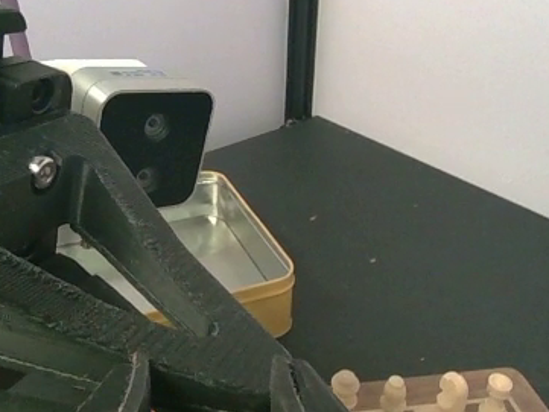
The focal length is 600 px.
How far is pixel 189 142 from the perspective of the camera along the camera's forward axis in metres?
0.19

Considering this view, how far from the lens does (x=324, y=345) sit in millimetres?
463

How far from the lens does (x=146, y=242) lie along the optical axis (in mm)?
115

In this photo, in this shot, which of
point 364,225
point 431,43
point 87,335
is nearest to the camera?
point 87,335

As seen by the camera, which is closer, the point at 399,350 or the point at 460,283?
the point at 399,350

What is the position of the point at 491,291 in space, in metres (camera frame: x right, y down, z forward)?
(0.181, 0.072, 0.532)

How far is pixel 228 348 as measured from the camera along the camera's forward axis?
0.10 meters

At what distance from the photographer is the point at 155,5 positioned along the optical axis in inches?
27.16

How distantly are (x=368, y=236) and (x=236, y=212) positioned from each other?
13.5 centimetres

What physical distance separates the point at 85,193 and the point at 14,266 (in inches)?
1.45

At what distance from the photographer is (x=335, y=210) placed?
25.03 inches

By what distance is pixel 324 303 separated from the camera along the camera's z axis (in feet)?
1.66

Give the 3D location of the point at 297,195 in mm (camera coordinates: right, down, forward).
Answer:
(23, -12, 662)

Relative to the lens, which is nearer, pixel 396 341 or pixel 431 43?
pixel 396 341

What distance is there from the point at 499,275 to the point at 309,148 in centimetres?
29.6

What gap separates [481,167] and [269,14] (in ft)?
1.10

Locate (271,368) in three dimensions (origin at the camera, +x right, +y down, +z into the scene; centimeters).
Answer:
(-0.1, 2.5, 9.3)

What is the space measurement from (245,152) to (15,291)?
0.67m

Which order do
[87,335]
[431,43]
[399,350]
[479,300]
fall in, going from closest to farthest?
[87,335]
[399,350]
[479,300]
[431,43]

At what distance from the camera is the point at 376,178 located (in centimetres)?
70.1

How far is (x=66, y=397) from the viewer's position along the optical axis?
110 millimetres

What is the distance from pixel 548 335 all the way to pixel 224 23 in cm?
51.4

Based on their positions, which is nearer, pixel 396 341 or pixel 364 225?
pixel 396 341
